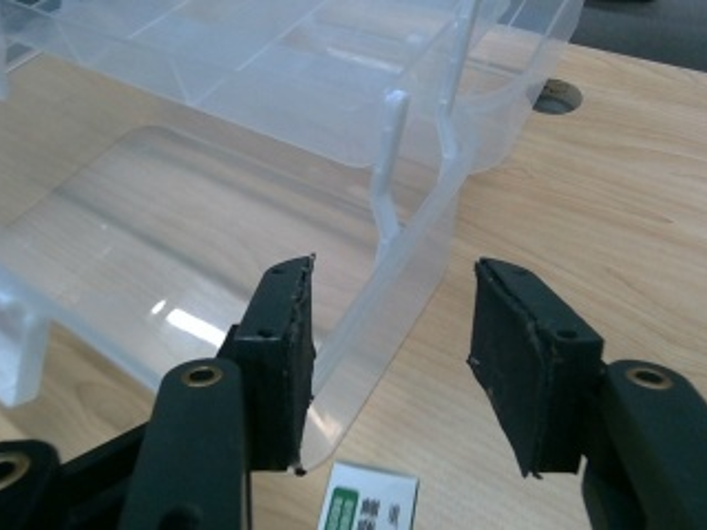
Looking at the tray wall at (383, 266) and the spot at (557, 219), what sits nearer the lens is the tray wall at (383, 266).
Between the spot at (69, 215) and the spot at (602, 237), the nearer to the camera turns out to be the spot at (602, 237).
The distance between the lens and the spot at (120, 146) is 0.41 metres.
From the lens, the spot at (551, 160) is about 0.36 metres away.
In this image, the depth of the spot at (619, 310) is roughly 0.28 metres.
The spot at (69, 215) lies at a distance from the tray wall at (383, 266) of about 0.29 metres.
